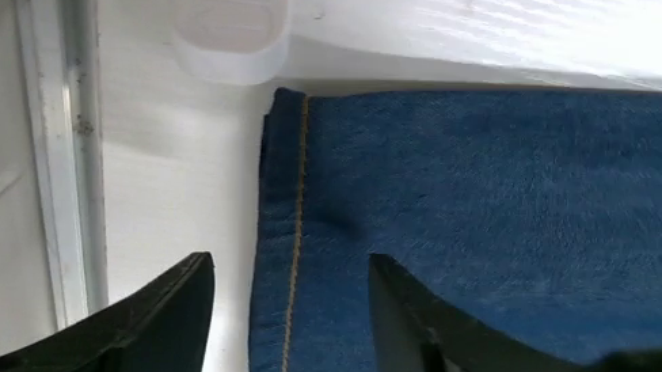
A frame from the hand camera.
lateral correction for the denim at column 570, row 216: right
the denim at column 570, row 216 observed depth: 0.170 m
